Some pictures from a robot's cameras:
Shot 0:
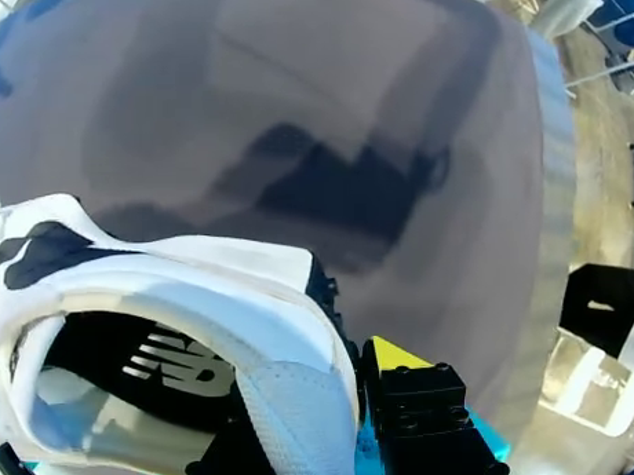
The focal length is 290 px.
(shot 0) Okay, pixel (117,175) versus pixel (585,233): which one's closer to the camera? It's pixel (117,175).
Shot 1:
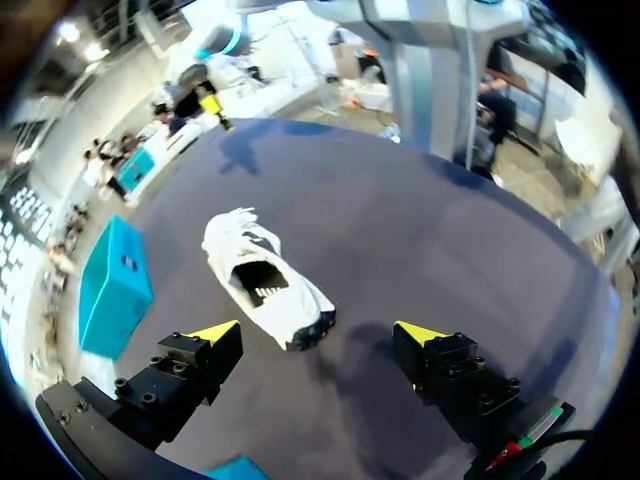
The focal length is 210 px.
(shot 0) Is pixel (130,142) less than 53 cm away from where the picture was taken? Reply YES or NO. YES
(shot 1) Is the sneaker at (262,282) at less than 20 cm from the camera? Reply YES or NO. NO
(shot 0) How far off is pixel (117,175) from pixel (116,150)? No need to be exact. Straight line: 3 cm.
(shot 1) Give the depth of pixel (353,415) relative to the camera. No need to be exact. Roughly 20 cm.
